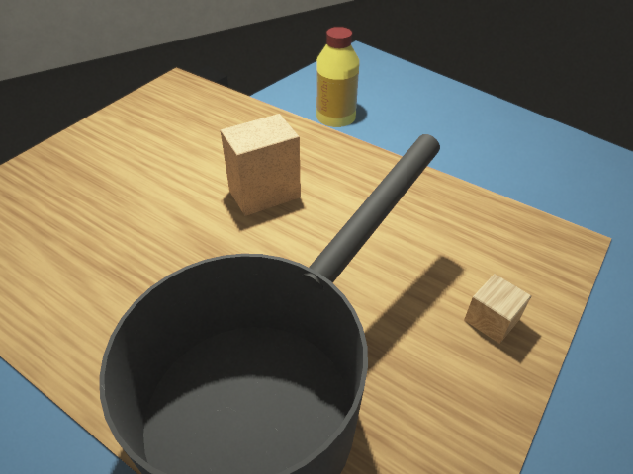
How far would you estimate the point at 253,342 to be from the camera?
0.440m

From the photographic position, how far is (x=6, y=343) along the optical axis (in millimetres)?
442

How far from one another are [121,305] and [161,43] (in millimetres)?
2677

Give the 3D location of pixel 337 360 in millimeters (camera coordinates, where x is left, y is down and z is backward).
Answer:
(-17, 101, -414)

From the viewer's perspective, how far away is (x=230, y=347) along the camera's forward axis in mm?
436

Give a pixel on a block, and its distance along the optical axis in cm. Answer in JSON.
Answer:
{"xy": [497, 308], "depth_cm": 42.6}

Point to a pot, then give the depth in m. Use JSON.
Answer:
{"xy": [248, 356], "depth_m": 0.430}

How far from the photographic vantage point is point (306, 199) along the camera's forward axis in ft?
1.879

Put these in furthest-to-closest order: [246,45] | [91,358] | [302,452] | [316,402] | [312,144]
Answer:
[246,45]
[312,144]
[91,358]
[316,402]
[302,452]

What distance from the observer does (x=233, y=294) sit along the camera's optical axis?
1.366 ft

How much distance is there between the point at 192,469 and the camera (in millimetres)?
366

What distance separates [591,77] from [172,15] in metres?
2.203

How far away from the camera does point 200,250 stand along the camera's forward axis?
519mm

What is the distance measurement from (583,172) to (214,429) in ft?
1.670

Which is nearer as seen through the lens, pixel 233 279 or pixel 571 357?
pixel 233 279

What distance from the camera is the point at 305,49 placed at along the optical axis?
9.082ft

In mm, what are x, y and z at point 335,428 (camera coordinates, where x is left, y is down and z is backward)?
(-15, 145, -388)

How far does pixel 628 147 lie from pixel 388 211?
219.5cm
